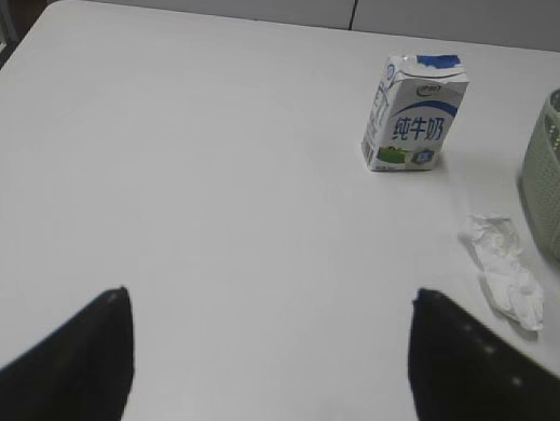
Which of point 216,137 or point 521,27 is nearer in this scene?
point 216,137

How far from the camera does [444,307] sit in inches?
4.28

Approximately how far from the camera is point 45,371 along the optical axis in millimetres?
83

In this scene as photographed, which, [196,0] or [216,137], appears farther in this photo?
[196,0]

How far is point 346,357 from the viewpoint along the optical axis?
1.278 feet

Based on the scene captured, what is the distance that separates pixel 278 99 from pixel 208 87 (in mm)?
80

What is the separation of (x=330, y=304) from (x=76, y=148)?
28.3 centimetres

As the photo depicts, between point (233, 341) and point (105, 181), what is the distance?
0.642ft

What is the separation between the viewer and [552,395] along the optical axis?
0.079 m

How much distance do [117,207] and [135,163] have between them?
0.057 m

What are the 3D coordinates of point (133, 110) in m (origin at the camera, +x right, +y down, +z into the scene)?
(-0.154, -0.105, 0.548)

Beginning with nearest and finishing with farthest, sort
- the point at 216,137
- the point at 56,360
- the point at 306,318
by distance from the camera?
the point at 56,360 → the point at 306,318 → the point at 216,137

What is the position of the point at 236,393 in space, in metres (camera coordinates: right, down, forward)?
(-0.029, 0.123, 0.363)

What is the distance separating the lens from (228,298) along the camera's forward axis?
1.348 feet

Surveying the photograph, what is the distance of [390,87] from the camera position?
1.510 feet

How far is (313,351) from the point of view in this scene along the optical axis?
39.0cm

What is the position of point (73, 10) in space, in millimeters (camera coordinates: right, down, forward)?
(-264, -257, 666)

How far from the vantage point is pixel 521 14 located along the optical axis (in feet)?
2.259

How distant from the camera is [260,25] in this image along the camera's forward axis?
27.17 inches

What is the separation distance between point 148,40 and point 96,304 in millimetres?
590

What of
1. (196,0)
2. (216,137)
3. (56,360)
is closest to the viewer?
(56,360)

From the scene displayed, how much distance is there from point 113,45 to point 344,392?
18.68 inches
